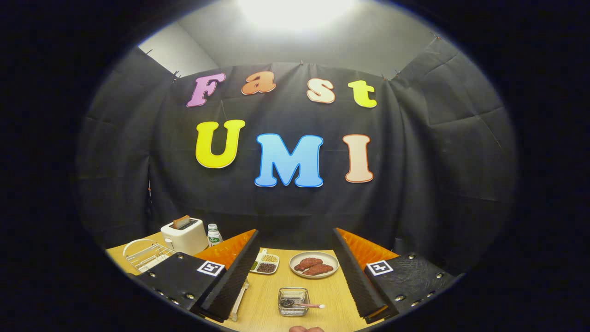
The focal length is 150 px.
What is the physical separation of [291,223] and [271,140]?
50.0cm

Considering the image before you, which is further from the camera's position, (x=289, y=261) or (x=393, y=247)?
(x=393, y=247)

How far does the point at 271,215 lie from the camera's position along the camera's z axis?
28.71 inches

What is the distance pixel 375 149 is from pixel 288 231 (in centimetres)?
71.4

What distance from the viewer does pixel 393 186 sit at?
0.744 m

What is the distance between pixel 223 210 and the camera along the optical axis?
0.710 m

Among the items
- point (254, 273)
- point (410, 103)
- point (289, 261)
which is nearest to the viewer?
point (254, 273)

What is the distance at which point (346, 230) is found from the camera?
0.750 m

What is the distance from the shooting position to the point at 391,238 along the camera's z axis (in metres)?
0.718

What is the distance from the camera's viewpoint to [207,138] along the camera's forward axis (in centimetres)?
72.1

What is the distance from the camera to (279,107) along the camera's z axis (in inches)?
29.90

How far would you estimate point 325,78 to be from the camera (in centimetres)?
78.9

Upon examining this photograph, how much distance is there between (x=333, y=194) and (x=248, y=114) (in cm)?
67.9

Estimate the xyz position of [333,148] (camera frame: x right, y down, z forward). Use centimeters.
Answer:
(18.3, -14.3, 77.0)

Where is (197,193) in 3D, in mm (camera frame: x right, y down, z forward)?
(-572, 138, 701)

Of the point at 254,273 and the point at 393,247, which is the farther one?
the point at 393,247

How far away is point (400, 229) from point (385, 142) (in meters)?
0.606

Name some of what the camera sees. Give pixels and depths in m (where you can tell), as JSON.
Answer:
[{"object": "counter", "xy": [262, 313]}, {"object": "rack", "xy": [145, 255]}, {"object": "toaster", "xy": [184, 236], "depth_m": 0.384}]
